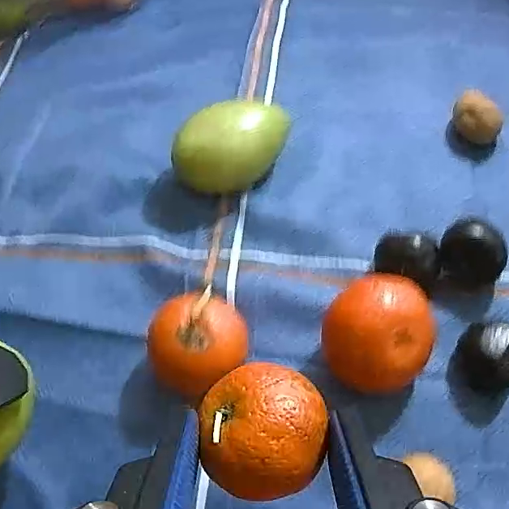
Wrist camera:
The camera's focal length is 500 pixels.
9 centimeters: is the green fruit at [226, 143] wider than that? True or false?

False.

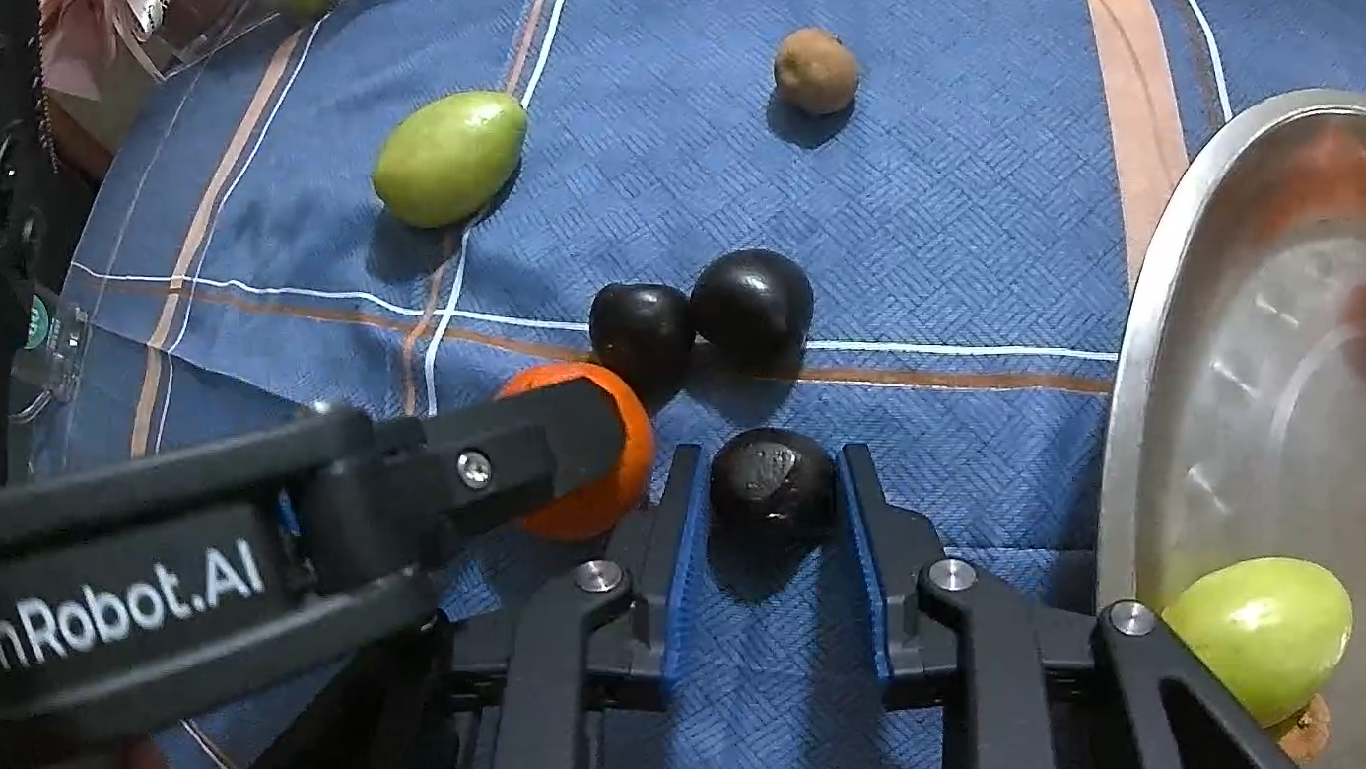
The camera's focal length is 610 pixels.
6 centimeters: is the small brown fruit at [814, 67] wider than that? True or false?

False.

